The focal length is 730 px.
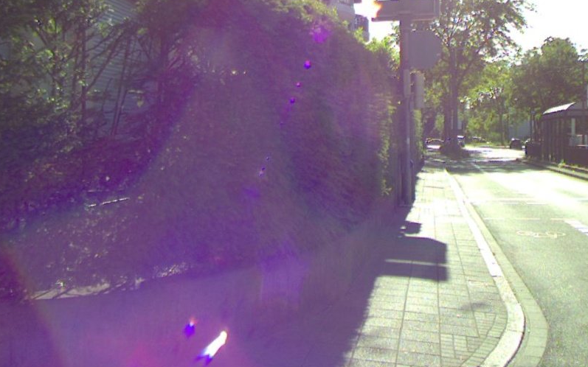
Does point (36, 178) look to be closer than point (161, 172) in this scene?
Yes

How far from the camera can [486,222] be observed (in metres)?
14.2

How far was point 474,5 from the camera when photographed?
6526 centimetres

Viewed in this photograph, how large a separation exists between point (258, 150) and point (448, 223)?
8474mm

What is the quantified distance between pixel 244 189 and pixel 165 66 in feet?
3.42

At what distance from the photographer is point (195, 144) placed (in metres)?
4.73

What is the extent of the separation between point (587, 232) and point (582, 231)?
0.09 metres

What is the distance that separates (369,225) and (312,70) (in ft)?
11.4

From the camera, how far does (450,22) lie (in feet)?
216

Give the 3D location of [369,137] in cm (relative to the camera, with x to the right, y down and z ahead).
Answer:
(79, -47, 760)

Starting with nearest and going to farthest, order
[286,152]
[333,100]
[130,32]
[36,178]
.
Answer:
[36,178], [130,32], [286,152], [333,100]

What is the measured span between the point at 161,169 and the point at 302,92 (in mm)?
1478

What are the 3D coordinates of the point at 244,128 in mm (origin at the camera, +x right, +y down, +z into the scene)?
(-345, -369, 5043)

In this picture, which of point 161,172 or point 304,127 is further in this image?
point 304,127

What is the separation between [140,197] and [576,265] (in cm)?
645

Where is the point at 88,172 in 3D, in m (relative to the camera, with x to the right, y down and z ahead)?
(-1.20, -0.06, 4.25)

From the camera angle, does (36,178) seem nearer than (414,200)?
Yes

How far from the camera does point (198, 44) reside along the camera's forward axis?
18.1ft

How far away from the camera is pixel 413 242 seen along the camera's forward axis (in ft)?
34.7

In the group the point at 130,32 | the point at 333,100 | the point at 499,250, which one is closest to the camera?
the point at 130,32

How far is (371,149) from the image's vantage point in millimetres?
7933

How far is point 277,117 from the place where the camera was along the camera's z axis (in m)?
5.25

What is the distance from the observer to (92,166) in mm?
4272
